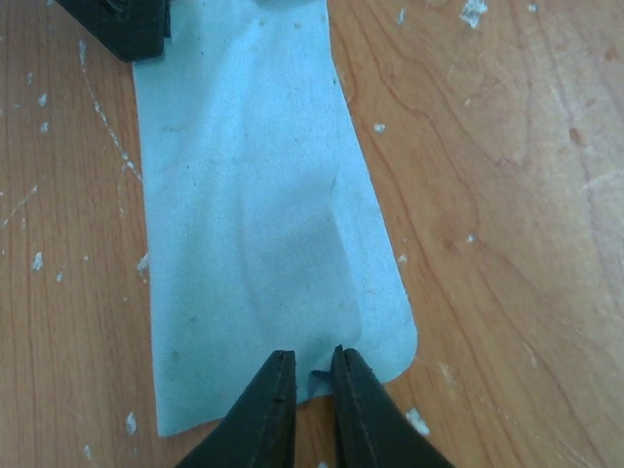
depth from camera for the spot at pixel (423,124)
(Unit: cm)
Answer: Close to 10.3 centimeters.
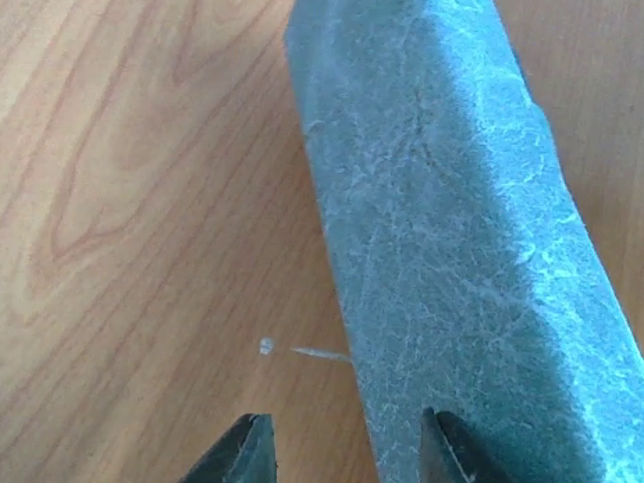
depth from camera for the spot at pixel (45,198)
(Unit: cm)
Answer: Close to 15.6 centimeters.
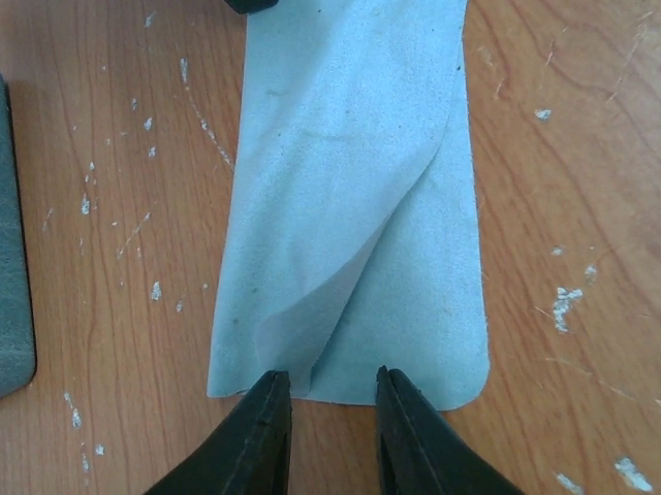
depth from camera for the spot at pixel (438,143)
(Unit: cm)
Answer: Close to 10.2 centimeters.
